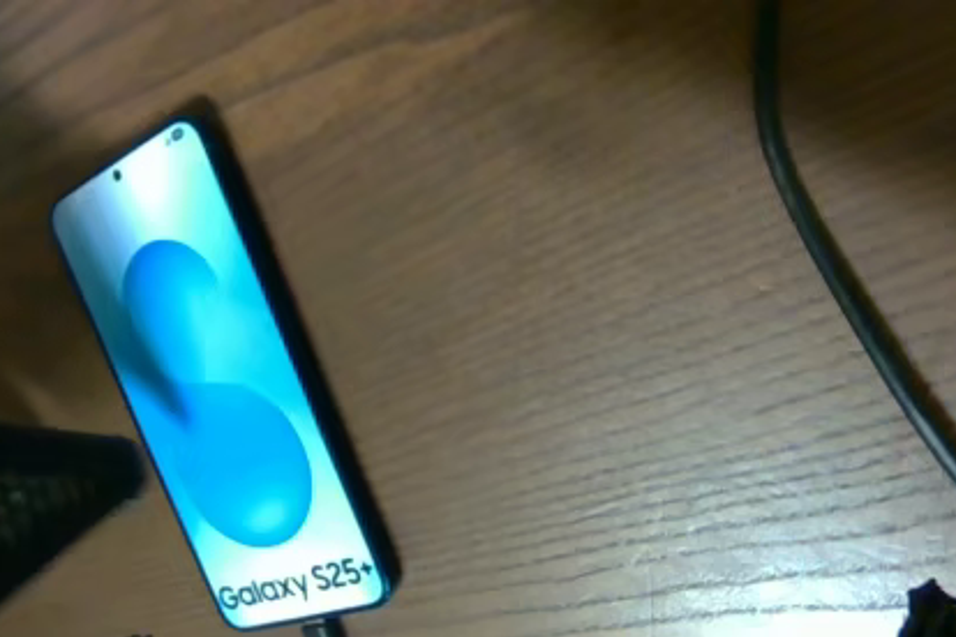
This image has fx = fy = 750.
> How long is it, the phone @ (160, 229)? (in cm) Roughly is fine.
About 15cm
